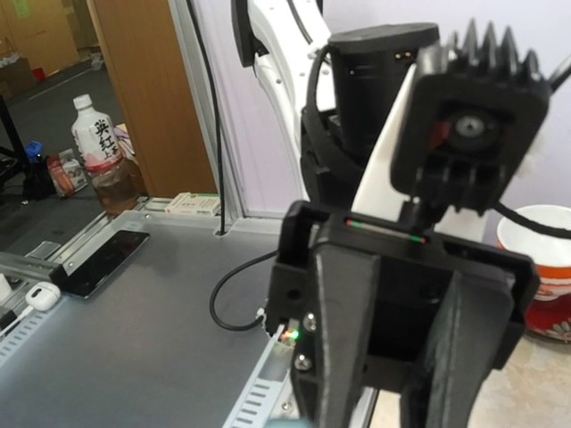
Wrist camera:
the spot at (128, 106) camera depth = 1.5 m
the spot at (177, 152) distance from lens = 1.5 m
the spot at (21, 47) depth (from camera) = 5.5 m
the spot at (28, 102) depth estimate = 5.2 m
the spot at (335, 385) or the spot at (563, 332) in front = the spot at (335, 385)
